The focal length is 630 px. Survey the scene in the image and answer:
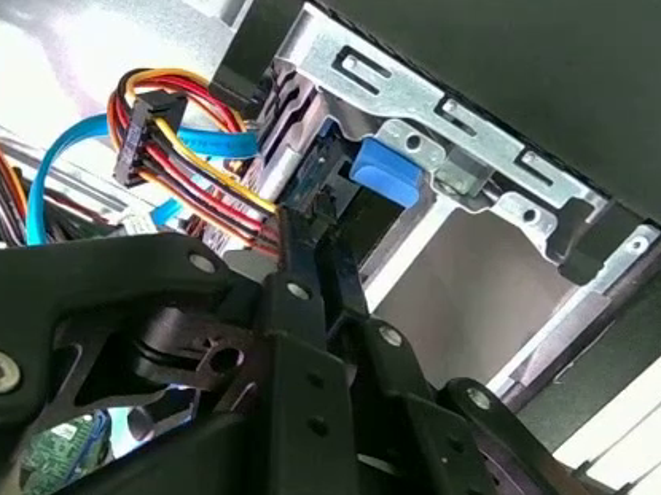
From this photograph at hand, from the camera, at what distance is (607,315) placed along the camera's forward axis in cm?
16.2

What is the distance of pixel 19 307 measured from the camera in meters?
0.08

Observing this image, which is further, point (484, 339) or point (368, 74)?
point (484, 339)

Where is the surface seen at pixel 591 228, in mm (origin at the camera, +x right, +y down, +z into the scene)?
(61, -4, 156)

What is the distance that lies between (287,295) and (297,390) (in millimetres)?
31

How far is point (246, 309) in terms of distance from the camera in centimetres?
11.4

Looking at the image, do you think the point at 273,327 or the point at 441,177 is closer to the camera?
the point at 273,327

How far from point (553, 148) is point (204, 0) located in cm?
7.8

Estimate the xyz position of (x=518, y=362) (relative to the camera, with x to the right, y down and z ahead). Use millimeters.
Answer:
(49, 31, 171)

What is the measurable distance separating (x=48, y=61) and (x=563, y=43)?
23.6 centimetres

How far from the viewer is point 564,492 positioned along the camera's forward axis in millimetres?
103

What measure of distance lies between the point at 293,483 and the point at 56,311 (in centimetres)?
3.8

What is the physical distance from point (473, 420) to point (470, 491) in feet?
0.09

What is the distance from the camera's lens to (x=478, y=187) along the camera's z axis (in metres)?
0.16

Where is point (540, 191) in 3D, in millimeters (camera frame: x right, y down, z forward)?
(47, -12, 149)

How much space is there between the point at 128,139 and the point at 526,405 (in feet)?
0.40

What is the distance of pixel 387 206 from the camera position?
6.41 inches

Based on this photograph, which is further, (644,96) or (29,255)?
(644,96)

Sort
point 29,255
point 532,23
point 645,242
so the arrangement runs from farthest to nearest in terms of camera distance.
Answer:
point 645,242 → point 532,23 → point 29,255

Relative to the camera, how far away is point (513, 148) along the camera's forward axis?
0.14 m

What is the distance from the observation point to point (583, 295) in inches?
6.47

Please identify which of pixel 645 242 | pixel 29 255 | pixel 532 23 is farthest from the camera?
pixel 645 242

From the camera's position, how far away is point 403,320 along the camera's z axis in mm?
285
